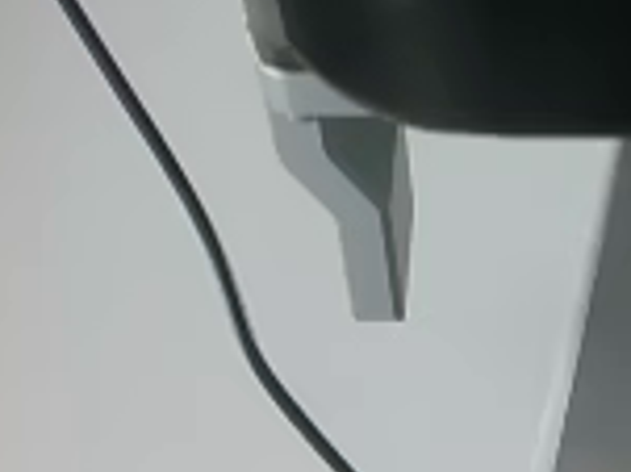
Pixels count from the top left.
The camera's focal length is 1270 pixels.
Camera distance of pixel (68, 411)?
About 457 mm.
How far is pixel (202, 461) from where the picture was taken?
About 431 mm.
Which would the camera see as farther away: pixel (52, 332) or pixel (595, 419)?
Pixel (52, 332).
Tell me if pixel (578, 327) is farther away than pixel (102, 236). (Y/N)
N.
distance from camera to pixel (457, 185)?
About 462 mm.
